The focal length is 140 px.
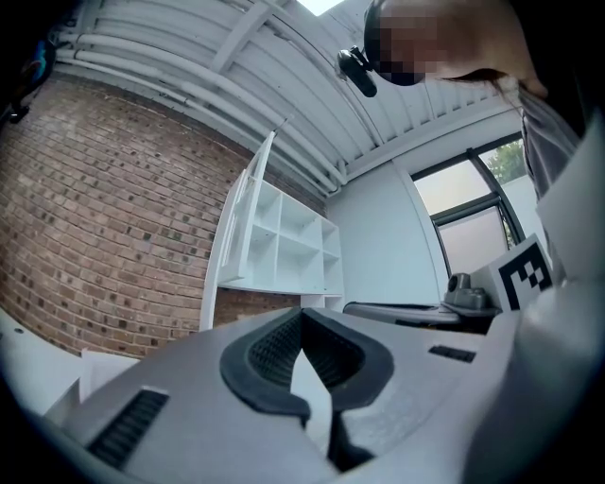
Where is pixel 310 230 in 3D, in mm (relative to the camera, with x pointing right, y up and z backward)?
(76, 87, -1238)

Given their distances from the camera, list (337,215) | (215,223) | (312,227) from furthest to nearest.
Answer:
(337,215), (312,227), (215,223)

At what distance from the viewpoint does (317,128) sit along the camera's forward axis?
1.385 meters

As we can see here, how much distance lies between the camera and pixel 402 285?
108.2 cm

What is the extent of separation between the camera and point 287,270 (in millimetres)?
1098

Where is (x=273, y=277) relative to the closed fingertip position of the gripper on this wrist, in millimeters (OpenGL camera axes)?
(-153, -139, -603)

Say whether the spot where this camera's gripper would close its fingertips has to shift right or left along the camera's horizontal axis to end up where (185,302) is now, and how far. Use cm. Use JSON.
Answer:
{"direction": "left", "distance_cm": 63.4}

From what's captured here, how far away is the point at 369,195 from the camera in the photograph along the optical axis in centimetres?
161.5

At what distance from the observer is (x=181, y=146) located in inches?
29.92

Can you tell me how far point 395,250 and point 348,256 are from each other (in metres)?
0.512

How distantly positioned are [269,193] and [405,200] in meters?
1.348

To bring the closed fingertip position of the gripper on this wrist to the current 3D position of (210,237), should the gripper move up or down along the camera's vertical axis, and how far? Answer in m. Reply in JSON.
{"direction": "up", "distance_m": 0.068}

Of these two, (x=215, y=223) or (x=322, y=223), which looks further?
(x=322, y=223)

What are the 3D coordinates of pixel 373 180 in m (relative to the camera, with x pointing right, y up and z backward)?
(0.915, 0.765, -1.626)

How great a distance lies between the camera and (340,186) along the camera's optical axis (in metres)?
1.807

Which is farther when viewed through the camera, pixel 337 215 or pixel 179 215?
pixel 337 215

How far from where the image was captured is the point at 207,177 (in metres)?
0.886

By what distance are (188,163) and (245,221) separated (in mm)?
928

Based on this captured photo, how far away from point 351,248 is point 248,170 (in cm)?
129.8

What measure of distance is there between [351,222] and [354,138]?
3.462 ft

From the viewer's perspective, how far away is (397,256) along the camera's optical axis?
119.1 centimetres

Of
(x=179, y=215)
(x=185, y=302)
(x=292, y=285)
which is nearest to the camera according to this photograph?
(x=185, y=302)

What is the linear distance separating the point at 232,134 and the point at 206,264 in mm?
1208

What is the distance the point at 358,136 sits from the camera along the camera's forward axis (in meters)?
1.456

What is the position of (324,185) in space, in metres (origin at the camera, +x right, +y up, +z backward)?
(0.297, 0.706, -1.772)

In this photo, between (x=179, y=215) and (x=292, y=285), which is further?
(x=292, y=285)

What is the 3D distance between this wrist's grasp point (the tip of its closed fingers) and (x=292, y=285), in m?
1.029
